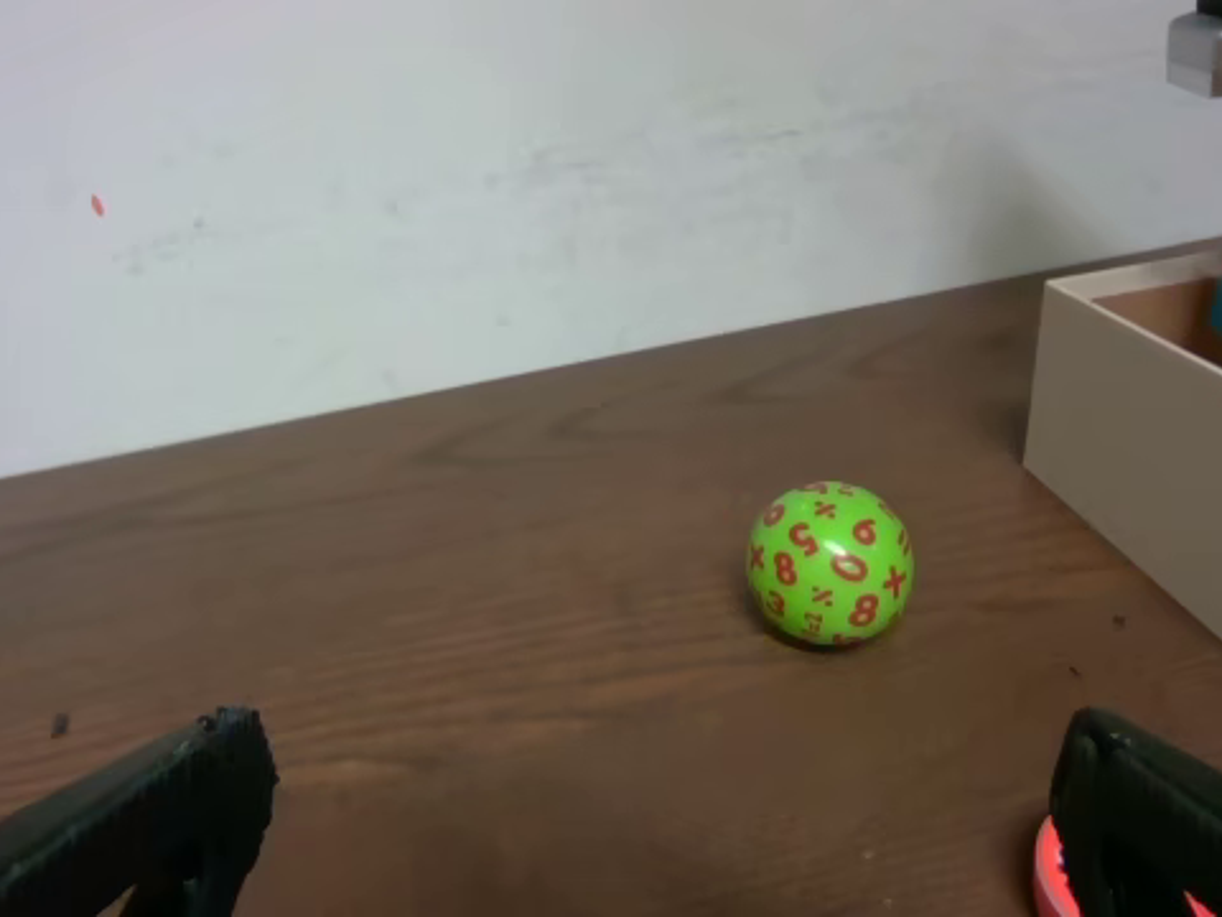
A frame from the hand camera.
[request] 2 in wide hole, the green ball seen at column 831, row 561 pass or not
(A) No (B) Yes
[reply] (A) No
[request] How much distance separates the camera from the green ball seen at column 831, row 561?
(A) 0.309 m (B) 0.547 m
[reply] (A) 0.309 m
